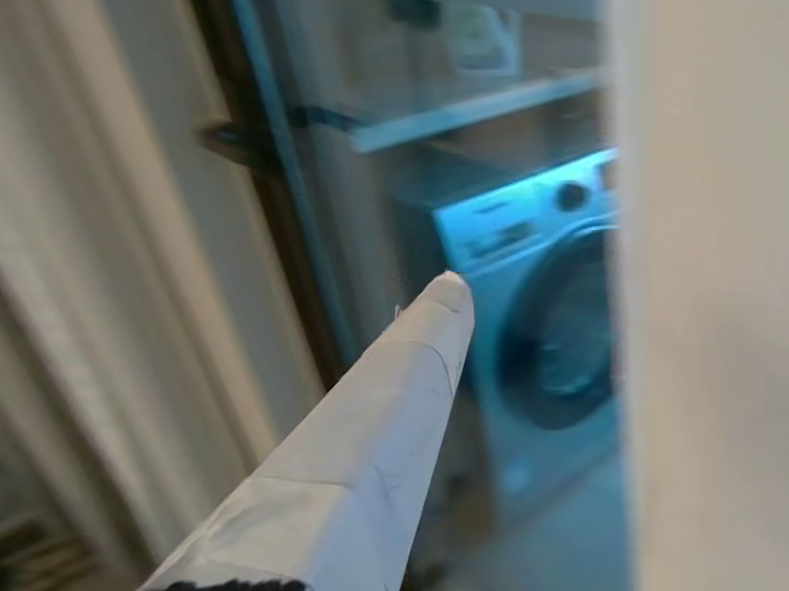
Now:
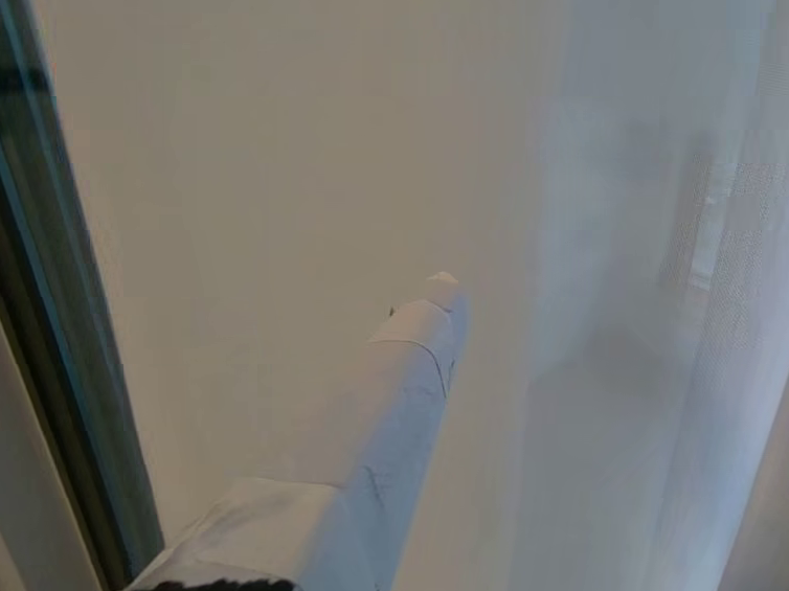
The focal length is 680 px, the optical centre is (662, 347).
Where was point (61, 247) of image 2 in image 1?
[348, 255]
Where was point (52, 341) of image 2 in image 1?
[345, 337]
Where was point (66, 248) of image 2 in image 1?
[352, 255]
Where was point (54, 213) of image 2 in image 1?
[343, 226]
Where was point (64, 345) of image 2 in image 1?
[353, 340]
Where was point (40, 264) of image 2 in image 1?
[334, 271]
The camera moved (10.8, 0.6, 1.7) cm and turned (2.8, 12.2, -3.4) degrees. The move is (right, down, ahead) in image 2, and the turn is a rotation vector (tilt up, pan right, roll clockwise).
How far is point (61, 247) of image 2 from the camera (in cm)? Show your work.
Match in image 1: (348, 255)
Lens distortion: too large to triangulate
Estimated depth ≈ 78.9 cm
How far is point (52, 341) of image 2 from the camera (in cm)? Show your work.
Match in image 1: (345, 337)
Lens distortion: too large to triangulate
Estimated depth ≈ 83.0 cm
